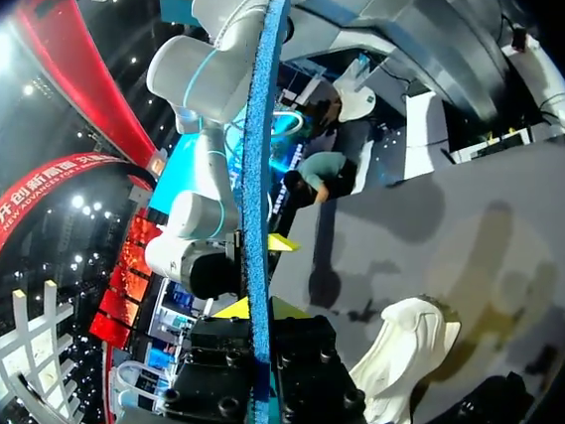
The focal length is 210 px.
I'd like to know the distance between pixel (164,320) and pixel (120,265). Measure in feet.
7.5 feet
Let me know the depth of pixel (164,320). Measure in feet.
16.4 feet
From this vantage point, how far off is pixel (391,345) in feet?
0.7 feet
What depth does the camera see pixel (418,169) at in feet?
2.1 feet
Can you tell how far pixel (120,265) is from the camera in feet?
16.9 feet
Depth of pixel (181,165) from the viewer in feet?
6.7 feet
